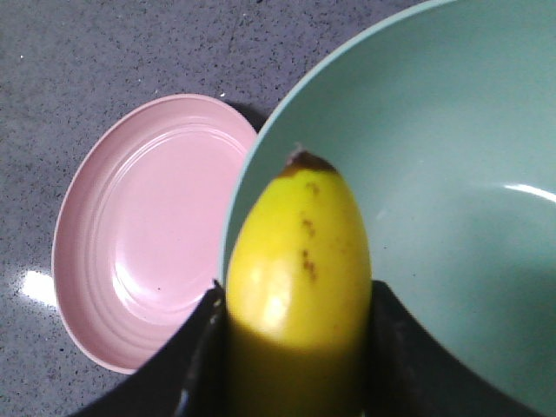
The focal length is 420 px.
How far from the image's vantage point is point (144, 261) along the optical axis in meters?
0.326

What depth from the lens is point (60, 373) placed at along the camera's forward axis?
0.334 m

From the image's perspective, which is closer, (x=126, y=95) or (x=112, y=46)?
(x=126, y=95)

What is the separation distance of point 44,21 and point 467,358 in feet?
1.871

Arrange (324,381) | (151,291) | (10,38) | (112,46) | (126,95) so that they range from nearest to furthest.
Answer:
1. (324,381)
2. (151,291)
3. (126,95)
4. (112,46)
5. (10,38)

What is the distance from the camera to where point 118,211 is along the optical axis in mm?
355

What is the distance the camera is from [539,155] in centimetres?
20.8

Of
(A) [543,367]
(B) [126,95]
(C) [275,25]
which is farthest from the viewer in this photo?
(B) [126,95]

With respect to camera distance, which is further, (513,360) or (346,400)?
(513,360)

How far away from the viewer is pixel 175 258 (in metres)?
0.314

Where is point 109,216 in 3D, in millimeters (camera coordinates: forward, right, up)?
(356, -144, -14)

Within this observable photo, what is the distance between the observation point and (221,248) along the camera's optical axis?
7.51 inches

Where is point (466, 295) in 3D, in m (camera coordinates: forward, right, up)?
(0.216, 0.093, -0.048)

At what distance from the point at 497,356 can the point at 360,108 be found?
5.27 inches

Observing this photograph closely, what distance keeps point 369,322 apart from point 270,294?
0.90 inches

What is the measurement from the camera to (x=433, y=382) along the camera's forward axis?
0.235ft

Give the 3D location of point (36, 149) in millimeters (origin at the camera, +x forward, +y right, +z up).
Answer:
(443, -252, 51)

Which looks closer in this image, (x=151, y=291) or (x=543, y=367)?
(x=543, y=367)

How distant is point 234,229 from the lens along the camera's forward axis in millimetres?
192

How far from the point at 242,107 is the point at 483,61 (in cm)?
18.6

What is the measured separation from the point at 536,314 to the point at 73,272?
315 millimetres

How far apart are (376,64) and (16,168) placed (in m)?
0.413

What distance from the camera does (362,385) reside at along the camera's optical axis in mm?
72
